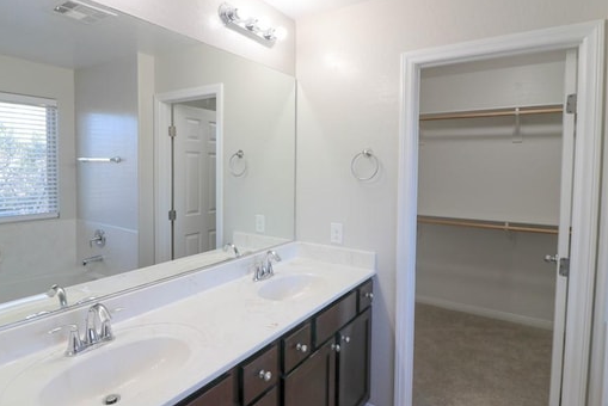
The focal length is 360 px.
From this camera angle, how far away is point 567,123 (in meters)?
1.68

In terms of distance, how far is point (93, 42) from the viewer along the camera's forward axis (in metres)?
1.36

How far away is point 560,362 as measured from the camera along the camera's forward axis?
5.87ft

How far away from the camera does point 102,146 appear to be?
144 centimetres

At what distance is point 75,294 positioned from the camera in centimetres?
136

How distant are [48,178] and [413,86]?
1.72 m

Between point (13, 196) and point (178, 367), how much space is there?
79 centimetres

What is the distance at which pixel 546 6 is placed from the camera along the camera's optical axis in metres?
1.59

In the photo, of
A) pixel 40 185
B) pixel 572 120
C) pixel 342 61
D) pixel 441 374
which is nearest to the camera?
pixel 40 185

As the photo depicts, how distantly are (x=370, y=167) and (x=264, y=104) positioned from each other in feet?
2.47

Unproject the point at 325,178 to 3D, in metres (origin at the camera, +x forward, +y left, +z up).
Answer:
(2.25, -0.13, 0.16)

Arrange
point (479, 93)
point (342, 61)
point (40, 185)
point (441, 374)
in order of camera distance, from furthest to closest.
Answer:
point (479, 93) > point (441, 374) > point (342, 61) > point (40, 185)

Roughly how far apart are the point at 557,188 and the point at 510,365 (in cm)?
149

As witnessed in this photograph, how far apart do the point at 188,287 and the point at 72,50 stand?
1.07 metres

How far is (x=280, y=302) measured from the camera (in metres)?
1.64

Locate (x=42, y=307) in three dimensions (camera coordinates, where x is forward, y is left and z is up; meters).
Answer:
(1.24, 0.88, -0.35)

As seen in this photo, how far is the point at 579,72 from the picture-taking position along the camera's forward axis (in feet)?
5.13

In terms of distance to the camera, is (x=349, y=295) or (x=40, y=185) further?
(x=349, y=295)

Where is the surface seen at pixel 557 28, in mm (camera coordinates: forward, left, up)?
(1565, -1111, 770)

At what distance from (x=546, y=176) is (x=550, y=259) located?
1.58 m

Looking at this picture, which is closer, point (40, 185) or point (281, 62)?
point (40, 185)

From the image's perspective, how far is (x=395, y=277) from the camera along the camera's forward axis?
2058mm

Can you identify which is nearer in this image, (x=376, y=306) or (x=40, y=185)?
(x=40, y=185)
